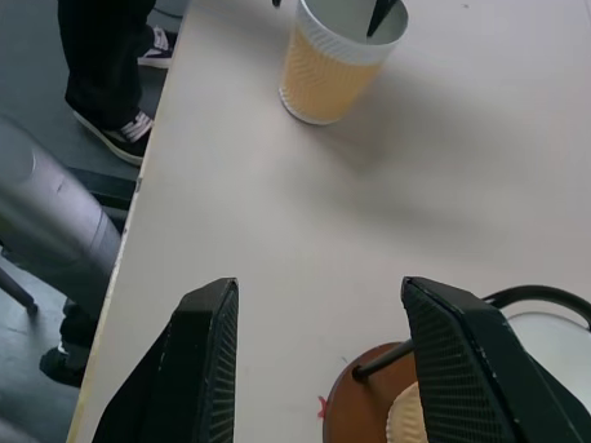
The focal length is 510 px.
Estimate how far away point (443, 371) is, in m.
0.080
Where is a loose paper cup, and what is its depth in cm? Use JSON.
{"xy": [338, 47], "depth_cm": 29.5}
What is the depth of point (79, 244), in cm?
47.9
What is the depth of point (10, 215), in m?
0.417
